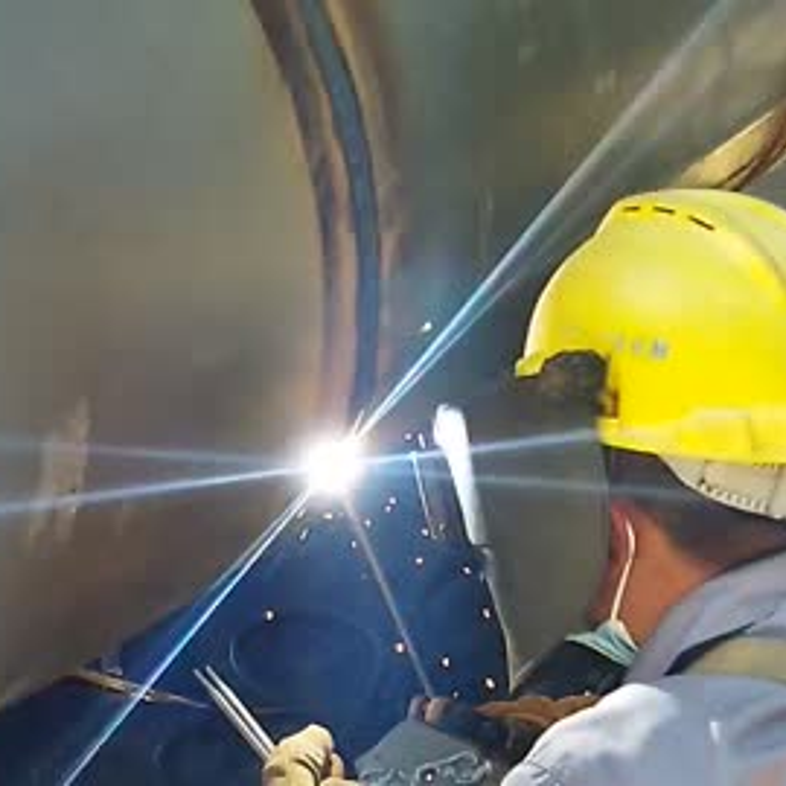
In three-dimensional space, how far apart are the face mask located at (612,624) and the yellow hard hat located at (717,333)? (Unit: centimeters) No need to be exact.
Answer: 24
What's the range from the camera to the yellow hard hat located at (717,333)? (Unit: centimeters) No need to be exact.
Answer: 271
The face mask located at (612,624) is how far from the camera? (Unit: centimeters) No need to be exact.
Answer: 281
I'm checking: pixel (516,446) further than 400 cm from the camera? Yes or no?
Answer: no
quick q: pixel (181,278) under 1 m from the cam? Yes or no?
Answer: no
